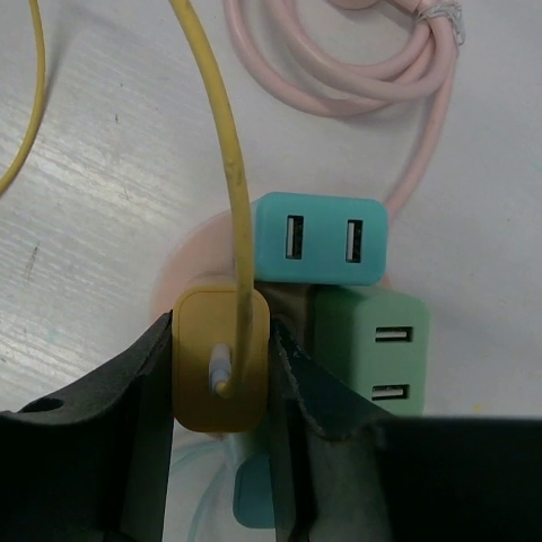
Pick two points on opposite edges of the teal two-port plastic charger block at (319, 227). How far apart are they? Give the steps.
Actual size ≈ 2.6 cm
Edges: (316, 283), (321, 196)
Size in the image = √((321 − 316)² + (283 − 196)²) = 87 px
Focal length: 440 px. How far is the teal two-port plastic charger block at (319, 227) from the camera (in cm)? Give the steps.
Depth = focal length × actual size / size in the image = 440 × 2.6 / 87 = 13.1 cm
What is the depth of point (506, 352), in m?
0.218
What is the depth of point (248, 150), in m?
0.191
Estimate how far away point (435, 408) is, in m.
0.215
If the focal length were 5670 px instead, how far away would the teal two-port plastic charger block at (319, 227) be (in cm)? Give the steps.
Depth = focal length × actual size / size in the image = 5670 × 2.6 / 87 = 169.4 cm
